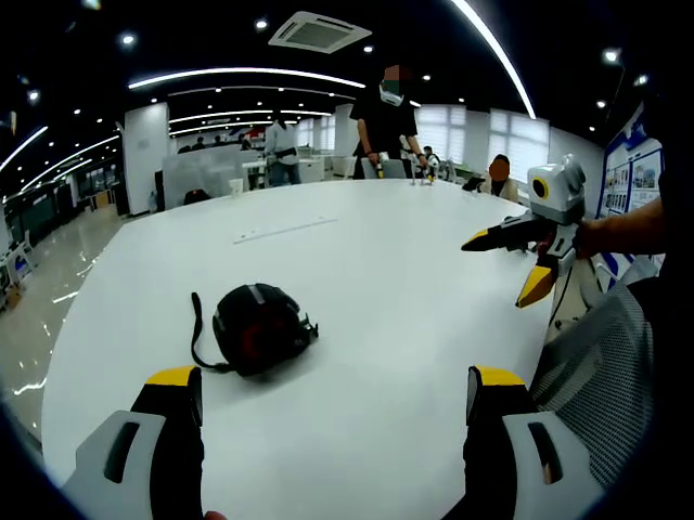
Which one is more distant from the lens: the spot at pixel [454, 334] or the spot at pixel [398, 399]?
the spot at pixel [454, 334]

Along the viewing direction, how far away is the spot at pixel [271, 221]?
64.1 cm

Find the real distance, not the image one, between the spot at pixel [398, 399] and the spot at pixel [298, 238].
42.0 cm

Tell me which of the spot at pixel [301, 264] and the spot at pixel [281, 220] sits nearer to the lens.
the spot at pixel [301, 264]

